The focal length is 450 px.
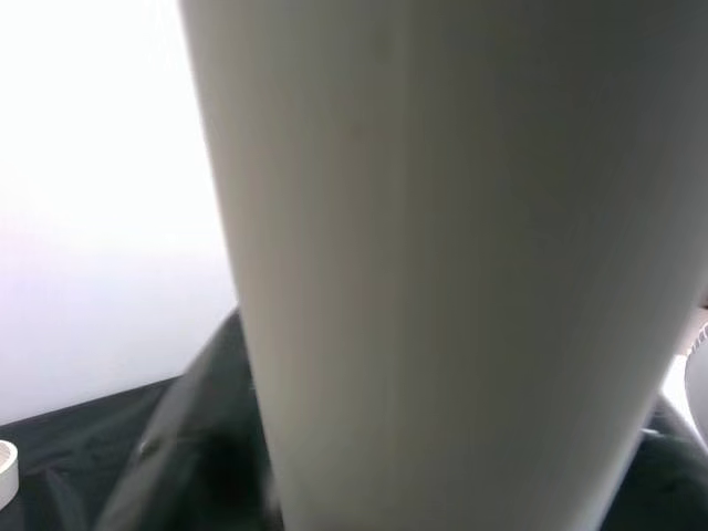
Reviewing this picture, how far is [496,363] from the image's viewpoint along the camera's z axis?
0.163ft

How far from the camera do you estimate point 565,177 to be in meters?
0.043

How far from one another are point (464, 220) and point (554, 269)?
0.012 meters

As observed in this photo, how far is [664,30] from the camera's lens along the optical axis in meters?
0.041

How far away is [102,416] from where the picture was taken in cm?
49.8

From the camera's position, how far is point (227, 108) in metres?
0.052

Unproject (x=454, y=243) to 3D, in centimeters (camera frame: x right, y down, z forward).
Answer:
(0.9, -0.2, 4.4)

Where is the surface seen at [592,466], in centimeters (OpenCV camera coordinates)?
(3.2, 2.8, 6.2)

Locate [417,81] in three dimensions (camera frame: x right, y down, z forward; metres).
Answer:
(0.005, -0.016, 0.040)

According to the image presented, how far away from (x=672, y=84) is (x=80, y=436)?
1.901ft

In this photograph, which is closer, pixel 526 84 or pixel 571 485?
pixel 526 84

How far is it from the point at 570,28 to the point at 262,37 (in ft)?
0.094

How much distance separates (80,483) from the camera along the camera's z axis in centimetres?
42.5

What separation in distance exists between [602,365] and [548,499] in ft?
0.069

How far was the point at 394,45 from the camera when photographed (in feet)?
0.128

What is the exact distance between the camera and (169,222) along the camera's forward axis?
50.3 centimetres

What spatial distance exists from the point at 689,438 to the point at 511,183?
1.93 inches

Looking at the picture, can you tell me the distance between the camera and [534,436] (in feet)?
0.184
